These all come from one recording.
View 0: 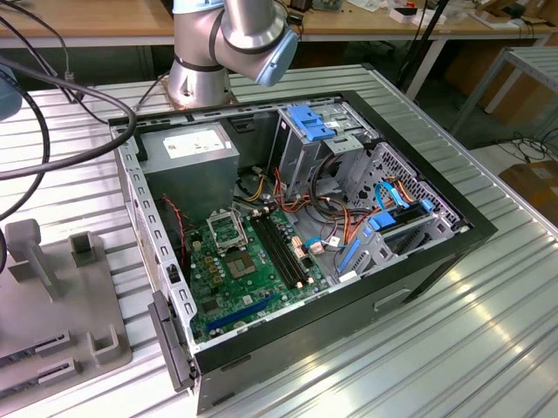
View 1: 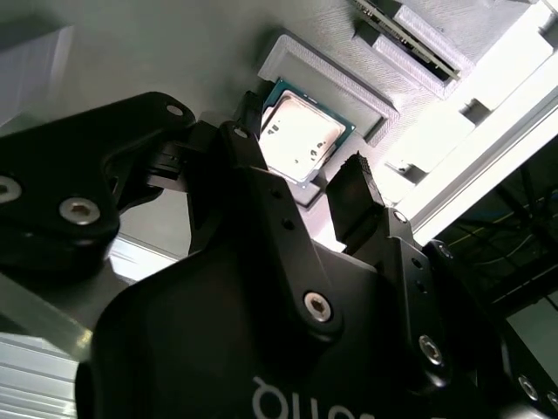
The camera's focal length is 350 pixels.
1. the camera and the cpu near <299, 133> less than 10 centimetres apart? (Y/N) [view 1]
N
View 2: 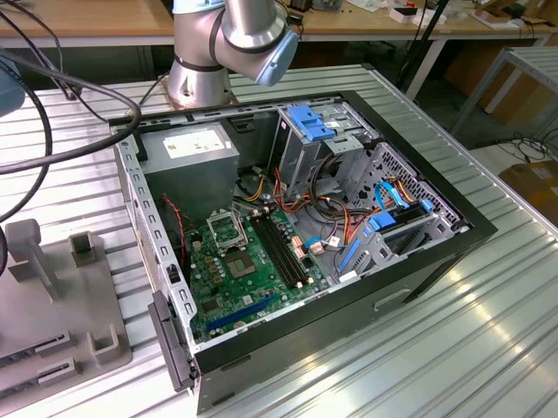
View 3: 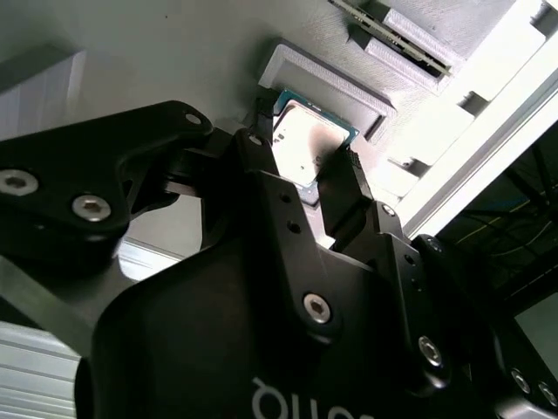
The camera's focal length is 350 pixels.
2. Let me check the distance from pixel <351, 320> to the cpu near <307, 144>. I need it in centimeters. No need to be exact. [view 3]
9 centimetres
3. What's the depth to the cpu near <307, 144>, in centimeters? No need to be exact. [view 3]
15 centimetres
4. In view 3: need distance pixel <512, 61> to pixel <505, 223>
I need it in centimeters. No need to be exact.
136 centimetres
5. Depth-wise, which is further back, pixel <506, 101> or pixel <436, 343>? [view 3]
Pixel <506, 101>
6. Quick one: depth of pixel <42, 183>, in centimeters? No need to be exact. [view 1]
6 centimetres
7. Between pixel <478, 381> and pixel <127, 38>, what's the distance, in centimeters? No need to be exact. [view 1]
16 centimetres
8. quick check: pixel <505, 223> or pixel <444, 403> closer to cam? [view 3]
Pixel <444, 403>
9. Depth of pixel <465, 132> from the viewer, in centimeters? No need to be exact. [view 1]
17 centimetres
